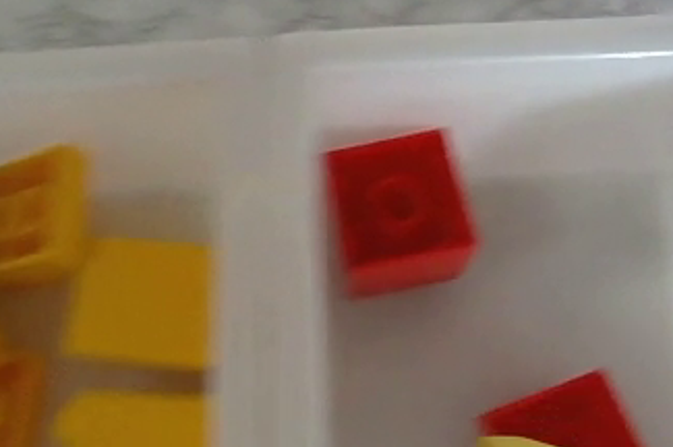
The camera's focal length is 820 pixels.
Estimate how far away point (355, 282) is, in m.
0.21
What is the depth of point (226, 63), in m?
0.18
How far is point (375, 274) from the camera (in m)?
0.20
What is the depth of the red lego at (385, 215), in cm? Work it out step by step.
Real size ≈ 3.2 cm
Edge pixels: (337, 226), (465, 199)
Size in pixels = √((465 - 337)² + (226 - 199)²) = 131 px
Distance = focal length × real size / size in pixels = 820 × 3.2 / 131 = 20.0 cm
